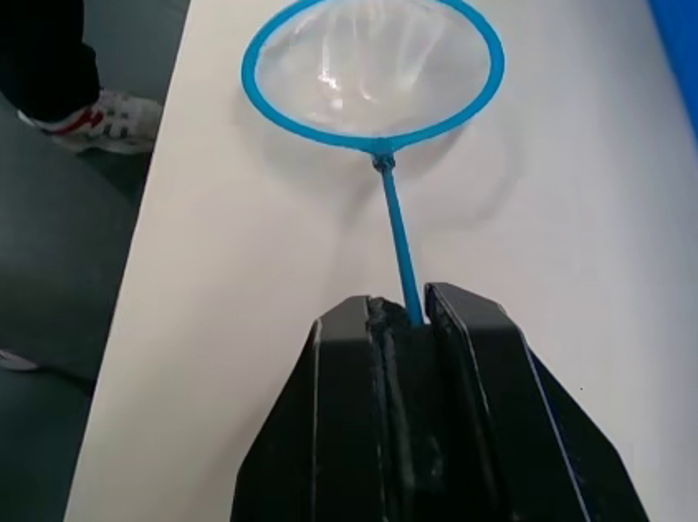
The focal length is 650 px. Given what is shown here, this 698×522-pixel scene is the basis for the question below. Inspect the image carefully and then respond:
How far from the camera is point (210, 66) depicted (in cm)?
20.9

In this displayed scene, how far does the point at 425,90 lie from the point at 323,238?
5.4cm

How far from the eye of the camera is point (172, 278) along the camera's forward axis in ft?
0.548

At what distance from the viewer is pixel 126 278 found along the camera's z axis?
0.166 metres

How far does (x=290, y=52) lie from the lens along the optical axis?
0.190 meters

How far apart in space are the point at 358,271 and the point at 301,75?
2.45 inches

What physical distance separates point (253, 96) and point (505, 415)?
0.136 meters

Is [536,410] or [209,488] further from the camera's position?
[209,488]

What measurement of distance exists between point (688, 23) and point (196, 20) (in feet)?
0.527

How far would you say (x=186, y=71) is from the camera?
207mm

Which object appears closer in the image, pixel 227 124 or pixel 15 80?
pixel 227 124

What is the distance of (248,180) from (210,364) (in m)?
0.056

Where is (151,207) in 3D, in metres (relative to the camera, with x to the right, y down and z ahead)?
(-0.054, -0.015, 0.178)

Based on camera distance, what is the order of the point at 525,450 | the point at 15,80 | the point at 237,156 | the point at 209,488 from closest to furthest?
the point at 525,450 < the point at 209,488 < the point at 237,156 < the point at 15,80

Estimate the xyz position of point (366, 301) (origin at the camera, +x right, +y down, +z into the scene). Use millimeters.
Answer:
(2, 5, 83)

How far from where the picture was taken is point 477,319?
0.075 metres

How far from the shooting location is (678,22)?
20.2 centimetres

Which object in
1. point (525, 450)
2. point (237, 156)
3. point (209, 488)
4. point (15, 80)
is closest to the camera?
point (525, 450)

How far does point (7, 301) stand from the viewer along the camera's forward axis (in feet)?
1.041

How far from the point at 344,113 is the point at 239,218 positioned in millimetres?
43

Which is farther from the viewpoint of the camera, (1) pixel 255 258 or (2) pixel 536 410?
(1) pixel 255 258

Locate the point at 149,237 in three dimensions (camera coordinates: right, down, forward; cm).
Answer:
(-5.3, -0.6, 17.3)

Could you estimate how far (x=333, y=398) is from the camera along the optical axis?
6.6 centimetres
